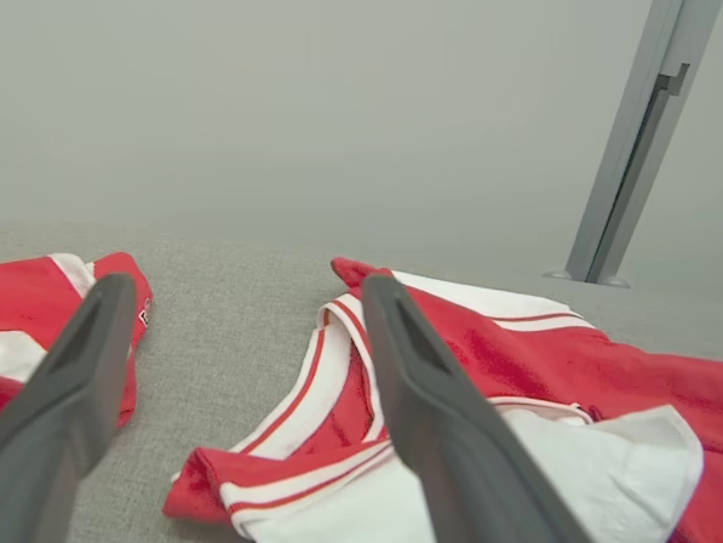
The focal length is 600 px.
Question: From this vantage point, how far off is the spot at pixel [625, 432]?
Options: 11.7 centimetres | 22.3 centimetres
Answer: 22.3 centimetres

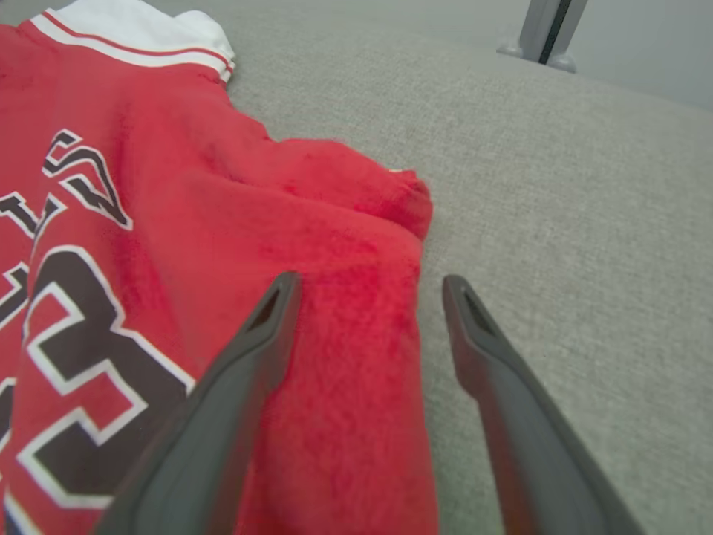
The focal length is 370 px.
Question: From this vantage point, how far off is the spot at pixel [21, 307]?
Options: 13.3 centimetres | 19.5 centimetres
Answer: 13.3 centimetres

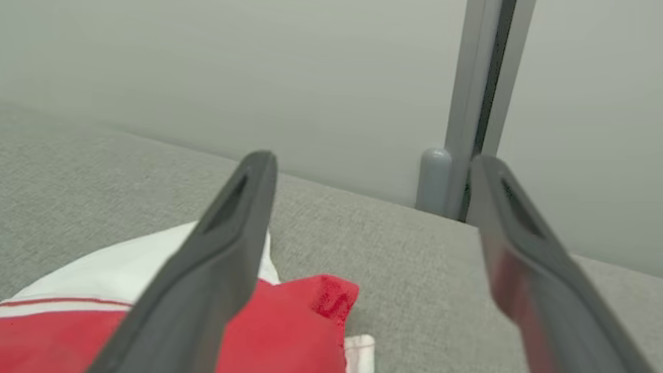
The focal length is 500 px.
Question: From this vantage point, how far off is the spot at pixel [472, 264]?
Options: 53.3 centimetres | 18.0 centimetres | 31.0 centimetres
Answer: 31.0 centimetres

